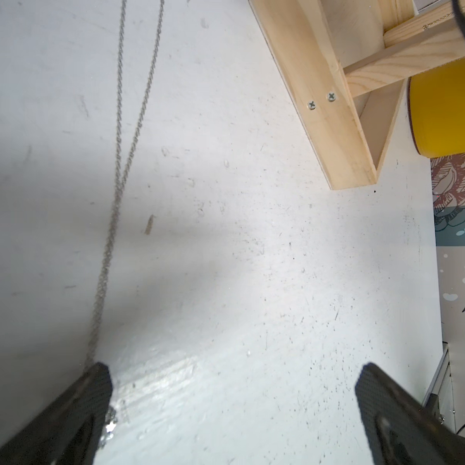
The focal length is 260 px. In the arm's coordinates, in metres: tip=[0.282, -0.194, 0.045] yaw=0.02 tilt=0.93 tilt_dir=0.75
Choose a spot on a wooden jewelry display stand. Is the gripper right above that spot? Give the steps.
Wooden jewelry display stand: at (333, 133)
Where the gripper would land: (178, 350)
Gap right in the picture: about 0.113 m
Gap up in the picture: about 0.124 m
Picture right, in the arm's axes = (cos(yaw), sin(yaw)) = (cos(0.02), sin(0.02)) = (1.000, 0.020)
Picture up, in the arm's axes = (-sin(yaw), cos(yaw)) = (-0.020, 1.000)
Move = gap right * picture right + gap up * picture up = 0.113 * (1.000, 0.020) + 0.124 * (-0.020, 1.000) = (0.111, 0.126) m
Goal = tip + move = (0.282, -0.194) + (0.111, 0.126) = (0.393, -0.068) m
Length of the move = sqrt(0.111^2 + 0.126^2) = 0.168 m
Lined up (within 0.02 m)? 0.168 >= 0.02, so no
